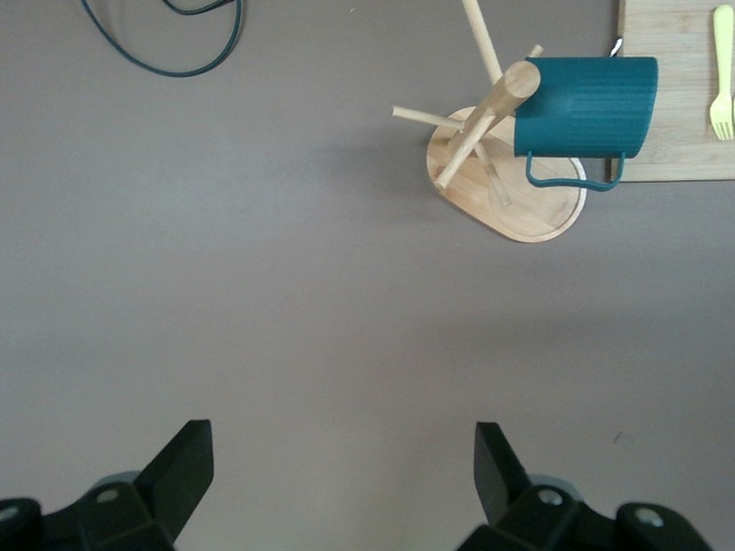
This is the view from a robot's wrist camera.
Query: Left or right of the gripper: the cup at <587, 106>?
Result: Right.
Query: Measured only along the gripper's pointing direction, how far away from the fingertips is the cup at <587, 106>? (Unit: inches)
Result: About 7.7 inches.
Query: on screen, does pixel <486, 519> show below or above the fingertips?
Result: Below.
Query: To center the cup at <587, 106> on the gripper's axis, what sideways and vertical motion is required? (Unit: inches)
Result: 7.0 inches to the right and 7.1 inches up.
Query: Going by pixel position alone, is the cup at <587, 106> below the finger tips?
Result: No.
